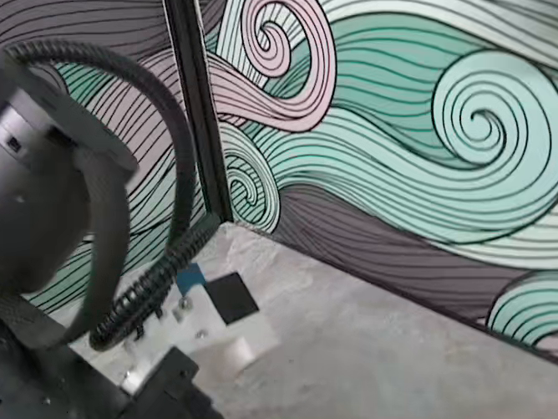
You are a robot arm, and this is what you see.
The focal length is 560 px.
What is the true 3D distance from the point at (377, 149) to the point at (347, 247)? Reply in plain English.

A straight line from the point at (377, 149) to the point at (347, 247) would be 0.134 metres long.

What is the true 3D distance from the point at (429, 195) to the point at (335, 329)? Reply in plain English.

A straight line from the point at (429, 195) to the point at (335, 329) would be 0.159 metres long.

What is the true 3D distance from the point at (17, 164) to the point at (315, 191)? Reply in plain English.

A straight line from the point at (17, 164) to the point at (315, 191) would be 0.513 metres long.

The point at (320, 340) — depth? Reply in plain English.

The point at (320, 340) is at a depth of 0.551 metres.

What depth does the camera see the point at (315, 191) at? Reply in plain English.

The point at (315, 191) is at a depth of 0.701 metres.

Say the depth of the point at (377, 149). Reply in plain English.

The photo places the point at (377, 149) at a depth of 0.606 metres.

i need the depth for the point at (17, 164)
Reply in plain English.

The camera is separated from the point at (17, 164) by 0.208 metres.

